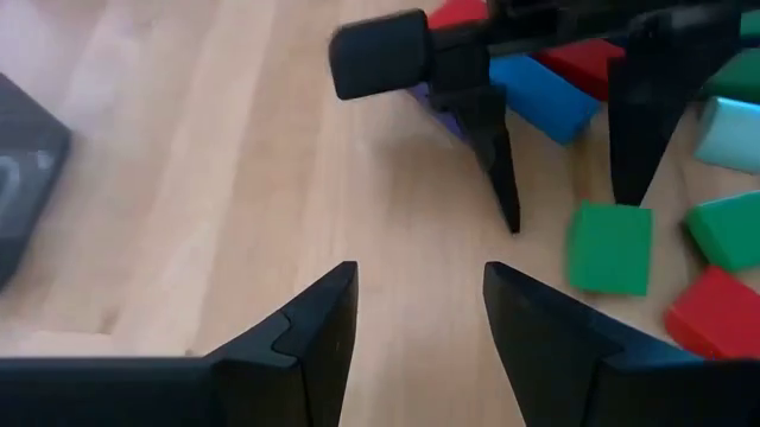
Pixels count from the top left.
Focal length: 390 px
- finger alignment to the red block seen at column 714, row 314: 0.121 m to the right / 0.033 m down.
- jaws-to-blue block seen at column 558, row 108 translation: 0.082 m to the right / 0.041 m up / 0.112 m forward.
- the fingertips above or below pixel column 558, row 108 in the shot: Below.
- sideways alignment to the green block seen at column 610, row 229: 0.090 m to the right.
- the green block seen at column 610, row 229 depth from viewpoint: 0.169 m.
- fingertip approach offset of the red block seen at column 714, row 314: 0.033 m.
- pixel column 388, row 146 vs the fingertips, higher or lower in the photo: Higher.
